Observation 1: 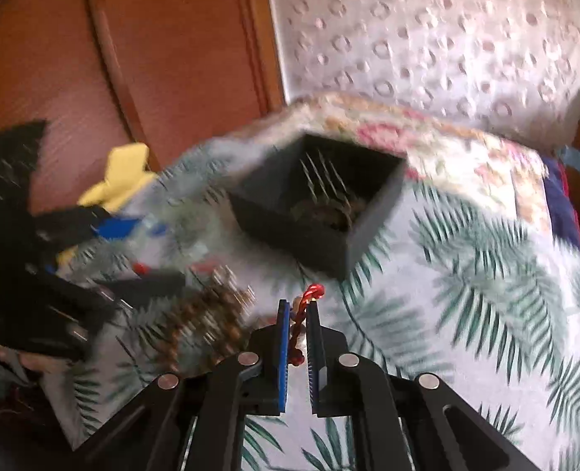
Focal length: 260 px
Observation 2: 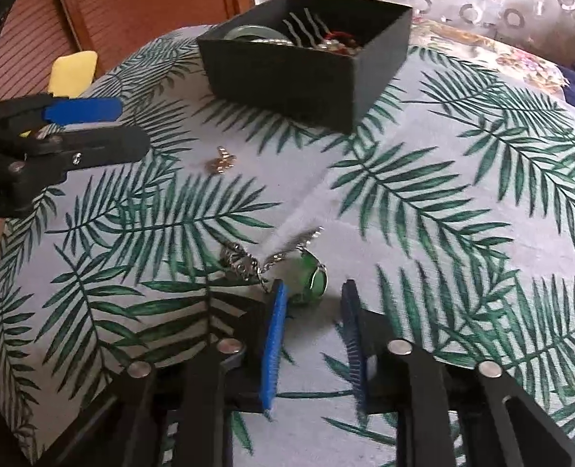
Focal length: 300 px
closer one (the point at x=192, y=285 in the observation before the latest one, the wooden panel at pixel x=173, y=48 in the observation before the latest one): the point at x=192, y=285 in the observation before the latest one
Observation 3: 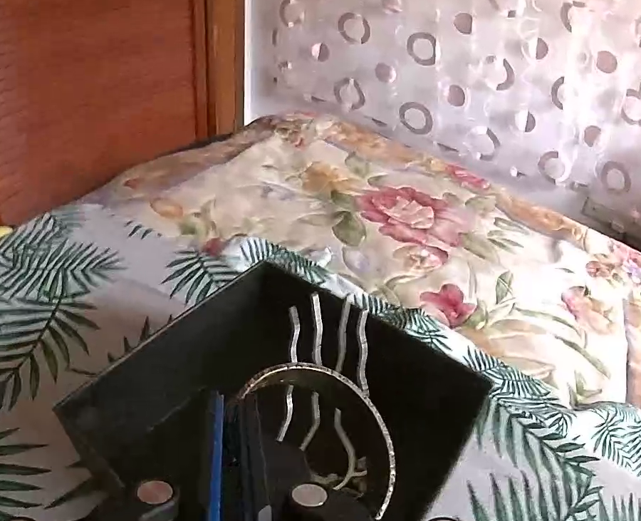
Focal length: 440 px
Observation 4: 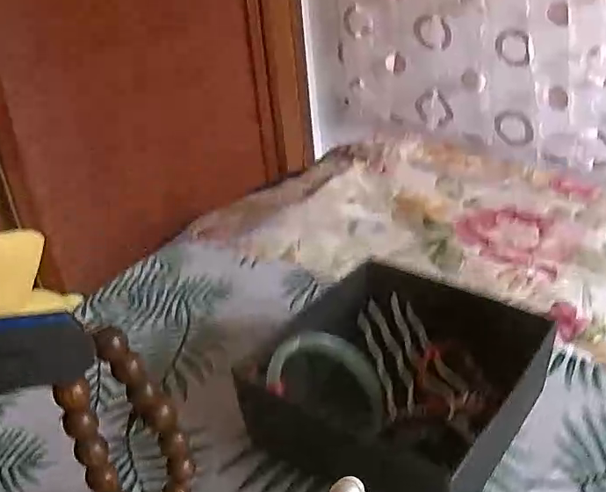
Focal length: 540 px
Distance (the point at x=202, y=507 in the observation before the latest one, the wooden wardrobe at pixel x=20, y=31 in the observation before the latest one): 93 centimetres
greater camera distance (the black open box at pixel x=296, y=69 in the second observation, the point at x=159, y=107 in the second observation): the point at x=159, y=107 in the second observation
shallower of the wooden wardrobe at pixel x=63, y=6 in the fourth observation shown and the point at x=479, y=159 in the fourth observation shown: the wooden wardrobe at pixel x=63, y=6 in the fourth observation shown
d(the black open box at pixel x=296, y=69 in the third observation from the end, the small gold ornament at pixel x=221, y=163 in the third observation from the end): 7 centimetres
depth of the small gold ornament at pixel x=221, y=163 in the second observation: 18 centimetres
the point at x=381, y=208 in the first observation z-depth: 20 centimetres
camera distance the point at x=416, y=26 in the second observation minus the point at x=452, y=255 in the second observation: 77 centimetres
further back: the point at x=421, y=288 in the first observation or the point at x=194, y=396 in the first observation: the point at x=421, y=288 in the first observation
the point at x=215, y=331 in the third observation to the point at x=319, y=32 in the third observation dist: 200 centimetres
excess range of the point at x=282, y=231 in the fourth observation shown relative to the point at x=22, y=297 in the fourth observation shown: 40 centimetres
